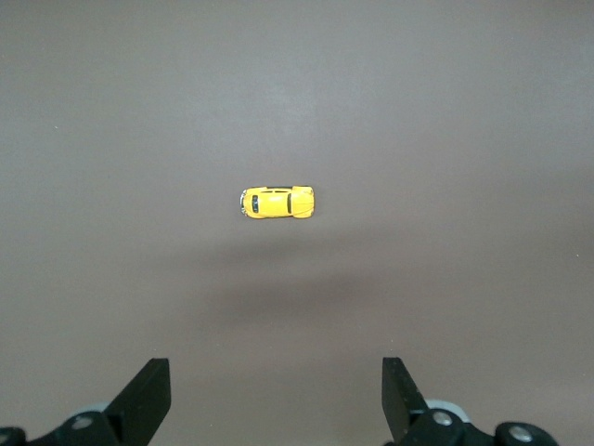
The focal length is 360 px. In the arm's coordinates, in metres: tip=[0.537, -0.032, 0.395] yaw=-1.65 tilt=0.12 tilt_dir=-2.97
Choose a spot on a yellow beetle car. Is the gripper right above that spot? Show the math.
Yellow beetle car: at (273, 202)
Going straight down, the gripper lands at: (284, 217)
Error right in the picture ≈ -0.016 m
Error up in the picture ≈ 0.024 m
Picture right, in the arm's axes = (cos(yaw), sin(yaw)) = (cos(-1.65), sin(-1.65)) = (-0.079, -0.997)
Picture up, in the arm's axes = (-sin(yaw), cos(yaw)) = (0.997, -0.079)
Move = error right × picture right + error up × picture up = -0.016 × (-0.079, -0.997) + 0.024 × (0.997, -0.079) = (0.025, 0.014) m
New position = tip + move = (0.537, -0.032) + (0.025, 0.014) = (0.562, -0.018) m
Length of the move = √(0.025² + 0.014²) = 0.029 m
Lined up (within 0.02 m)? 0.029 ≥ 0.02, so no
